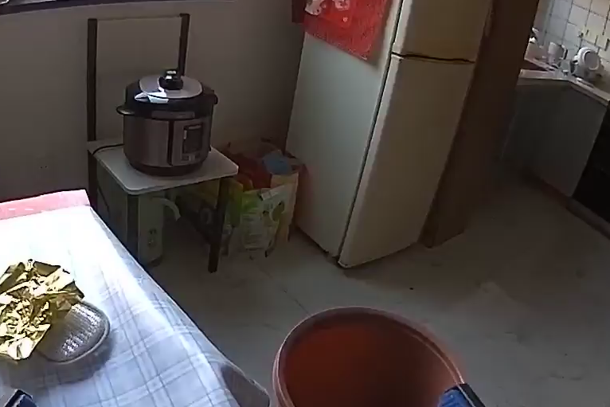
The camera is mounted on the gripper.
(1) If I flick the rice cooker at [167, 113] sideways toward whichever left-or-right border of the image is closest, does it go right or left?
Solution: Left.
(2) To centre the rice cooker by extending the frame, which side should I extend, left or right?
Solution: Left.
